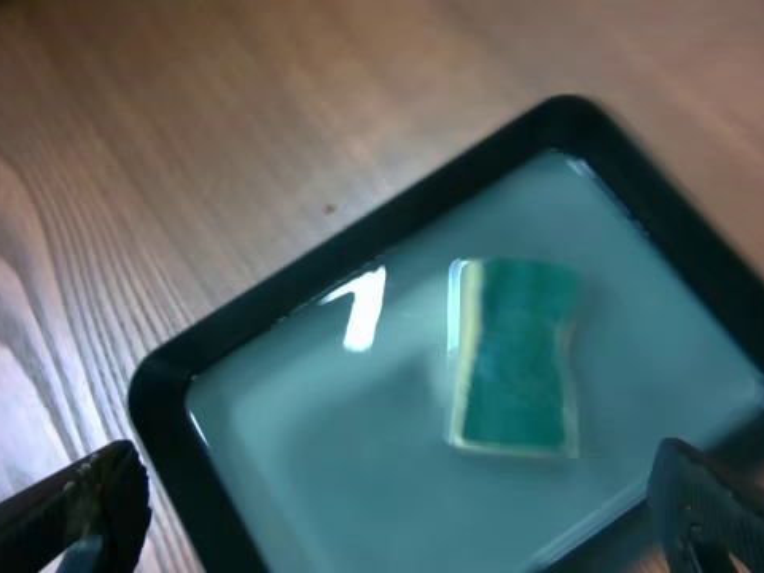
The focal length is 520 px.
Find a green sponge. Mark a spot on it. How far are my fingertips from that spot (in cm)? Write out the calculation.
Where the fingertips would meet: pixel (393, 471), depth ~ 9.5 cm
Green sponge: pixel (513, 296), depth ~ 24.0 cm
Forward = object depth - fingertip depth = 24.0 - 9.5 = 14.5 cm
Right of the fingertips ~ 5.4 cm
Down from the fingertips ~ -3.0 cm
Straight-line distance = sqrt(forward**2 + right**2 + down**2) = sqrt(14.5**2 + 5.4**2 + (-3.0)**2) = 15.8 cm
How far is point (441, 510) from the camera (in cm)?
24.4
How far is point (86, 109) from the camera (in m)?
0.326
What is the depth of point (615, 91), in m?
0.301
